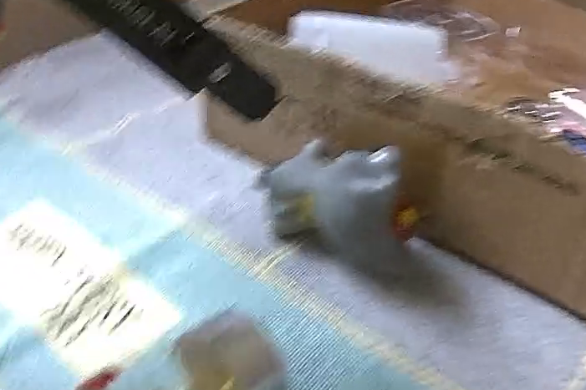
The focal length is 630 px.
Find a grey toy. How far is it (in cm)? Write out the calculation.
Pixel: (348, 199)
Opposite edges: (333, 253), (341, 153)
Size in the image = sqrt((341 - 333)^2 + (253 - 153)^2) = 100 px
Physical size ≈ 4.4 cm
Distance from the camera = focal length * physical size / size in the image = 630 * 4.4 / 100 = 27.7 cm
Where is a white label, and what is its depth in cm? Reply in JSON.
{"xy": [41, 263], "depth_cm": 29.8}
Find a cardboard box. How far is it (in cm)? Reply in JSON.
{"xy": [506, 195], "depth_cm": 25.0}
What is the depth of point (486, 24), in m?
0.390
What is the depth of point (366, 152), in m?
0.294
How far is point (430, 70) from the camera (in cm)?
30.9
